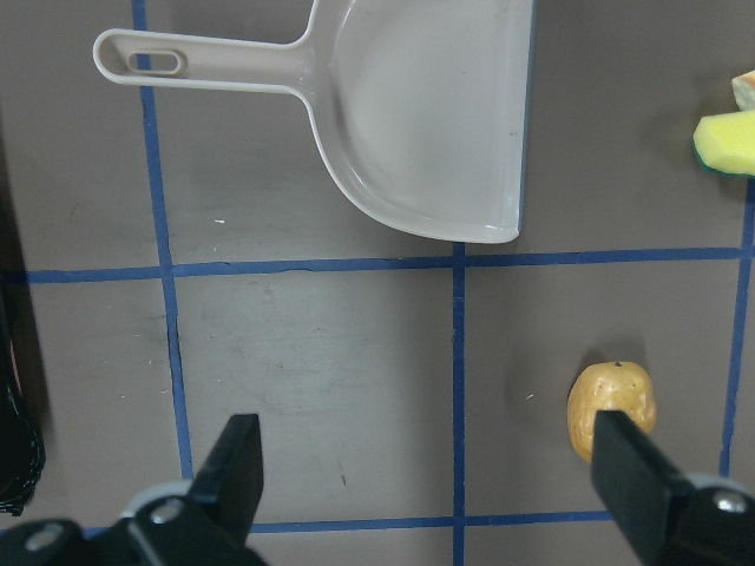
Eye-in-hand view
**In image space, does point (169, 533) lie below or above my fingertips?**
Below.

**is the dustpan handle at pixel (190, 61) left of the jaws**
Yes.

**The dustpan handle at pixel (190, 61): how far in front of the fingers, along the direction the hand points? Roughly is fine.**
Around 22 centimetres.

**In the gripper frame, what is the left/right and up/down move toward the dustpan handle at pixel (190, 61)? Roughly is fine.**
Left: 14 centimetres, up: 14 centimetres.

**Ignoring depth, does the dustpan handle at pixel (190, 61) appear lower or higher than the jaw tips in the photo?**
Higher.

